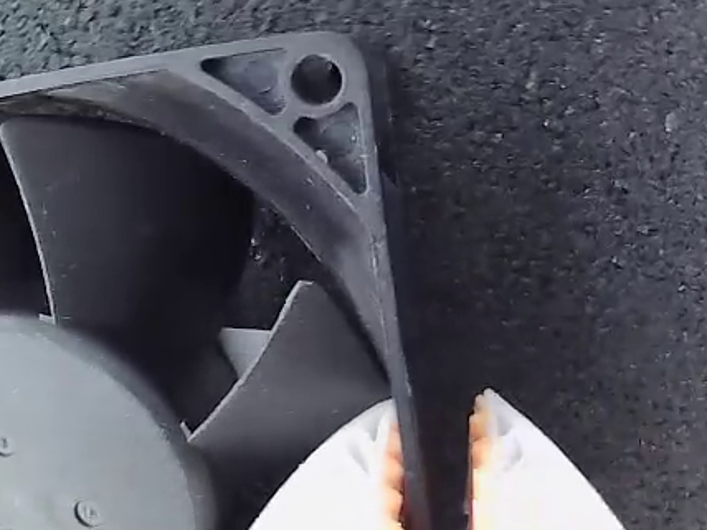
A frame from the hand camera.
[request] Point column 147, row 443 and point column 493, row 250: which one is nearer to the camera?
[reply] point column 147, row 443
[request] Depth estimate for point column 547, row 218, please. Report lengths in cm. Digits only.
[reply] 11.6
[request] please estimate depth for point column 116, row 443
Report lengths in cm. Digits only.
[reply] 9.7
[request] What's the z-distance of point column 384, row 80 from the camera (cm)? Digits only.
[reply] 11.4
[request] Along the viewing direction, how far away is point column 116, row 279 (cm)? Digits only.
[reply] 10.0
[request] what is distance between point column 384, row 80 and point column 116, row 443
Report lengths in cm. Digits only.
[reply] 5.6
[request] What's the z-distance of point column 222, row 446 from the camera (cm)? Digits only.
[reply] 10.2
